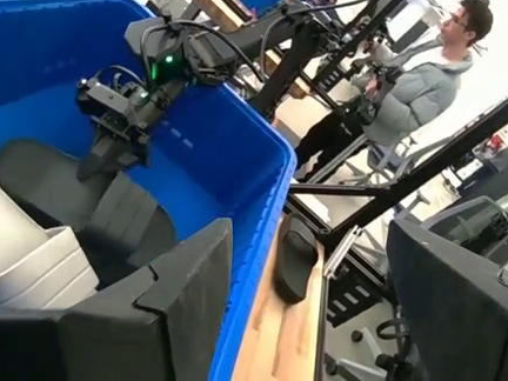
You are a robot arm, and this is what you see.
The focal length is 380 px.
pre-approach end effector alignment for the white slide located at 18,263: 25.2 cm to the left, then 13.9 cm down
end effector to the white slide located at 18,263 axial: 19.6 cm
